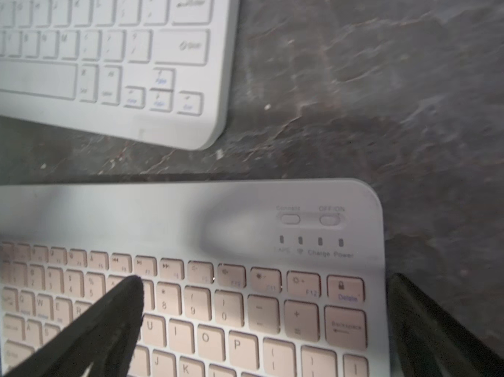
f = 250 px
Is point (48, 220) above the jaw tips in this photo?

Yes.

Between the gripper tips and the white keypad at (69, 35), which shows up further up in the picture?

In the picture, the white keypad at (69, 35) appears further up.

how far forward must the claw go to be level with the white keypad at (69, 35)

9.6 centimeters along the approach axis.

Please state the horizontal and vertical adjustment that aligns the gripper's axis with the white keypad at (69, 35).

It's 11.7 centimeters to the left and 8.1 centimeters up.

